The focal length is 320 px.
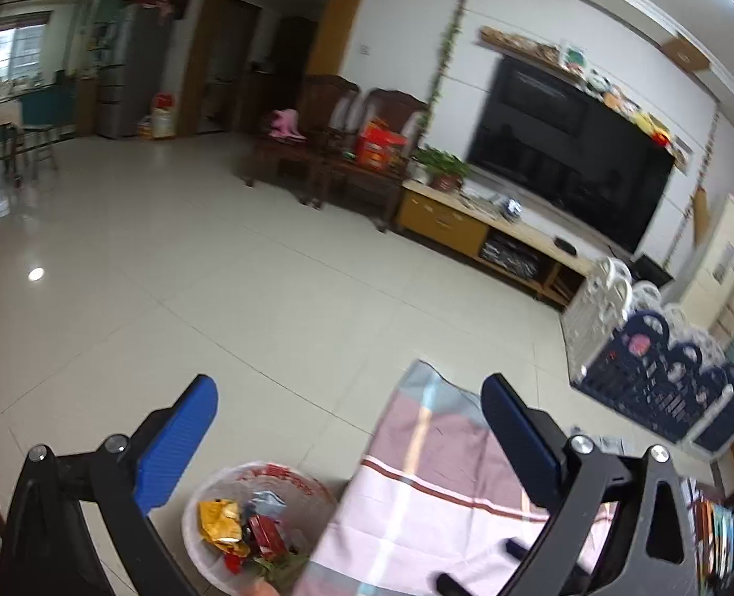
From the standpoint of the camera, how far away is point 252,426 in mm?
851

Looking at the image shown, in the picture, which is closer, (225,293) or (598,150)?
(225,293)

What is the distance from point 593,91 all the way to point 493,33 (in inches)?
34.04

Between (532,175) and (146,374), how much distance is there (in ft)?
8.679

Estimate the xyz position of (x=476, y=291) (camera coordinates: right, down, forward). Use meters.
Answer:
(0.696, -0.036, 1.966)

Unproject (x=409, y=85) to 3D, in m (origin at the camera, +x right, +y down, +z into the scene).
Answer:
(0.370, -1.711, 2.190)

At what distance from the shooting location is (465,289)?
6.382 ft

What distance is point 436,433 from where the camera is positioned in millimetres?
451

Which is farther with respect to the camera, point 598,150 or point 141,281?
point 598,150

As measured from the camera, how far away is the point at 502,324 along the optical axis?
5.738ft

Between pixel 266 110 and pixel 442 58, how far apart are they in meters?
2.974

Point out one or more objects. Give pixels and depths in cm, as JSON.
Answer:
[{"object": "cloth-covered table", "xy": [439, 515], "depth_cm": 34.4}, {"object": "TV", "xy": [570, 158], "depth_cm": 193.1}, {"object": "red pack", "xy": [266, 533], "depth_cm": 50.2}, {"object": "yellow wrapper", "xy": [221, 522], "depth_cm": 45.3}, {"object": "low cabinet", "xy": [465, 221], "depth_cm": 206.8}, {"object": "pale tiled floor", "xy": [203, 289], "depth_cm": 125.6}]

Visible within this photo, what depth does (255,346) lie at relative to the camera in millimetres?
1109

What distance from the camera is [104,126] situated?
2623 mm

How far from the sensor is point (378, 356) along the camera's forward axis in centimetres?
126.0

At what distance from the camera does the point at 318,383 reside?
1064mm

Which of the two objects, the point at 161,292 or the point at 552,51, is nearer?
the point at 161,292

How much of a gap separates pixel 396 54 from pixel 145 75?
3.091 meters
